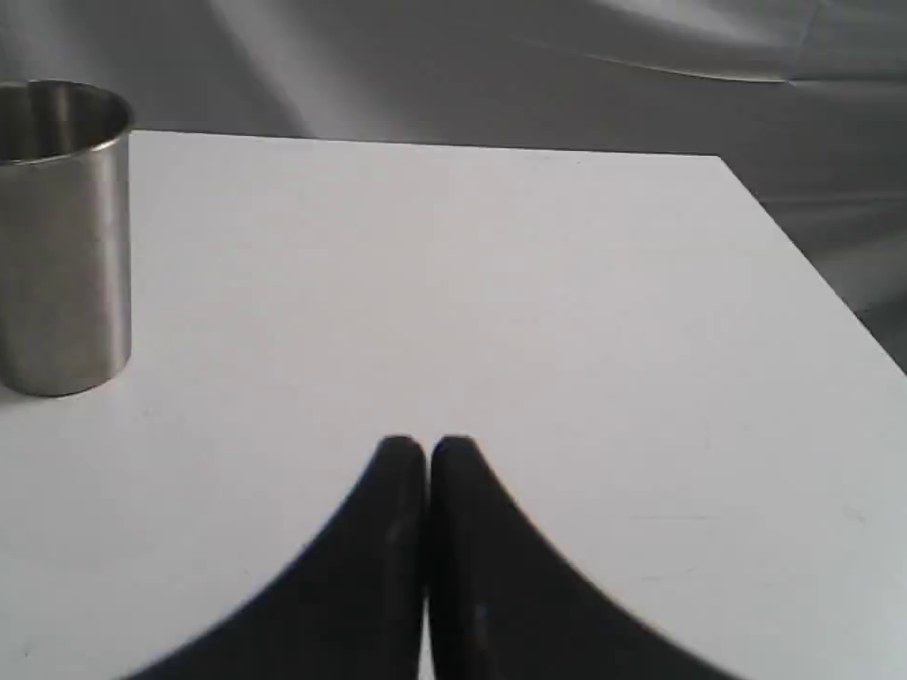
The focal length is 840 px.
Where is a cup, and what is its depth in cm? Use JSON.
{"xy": [17, 144], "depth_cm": 37.0}
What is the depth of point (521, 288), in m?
0.506
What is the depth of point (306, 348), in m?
0.433
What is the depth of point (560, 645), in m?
0.071
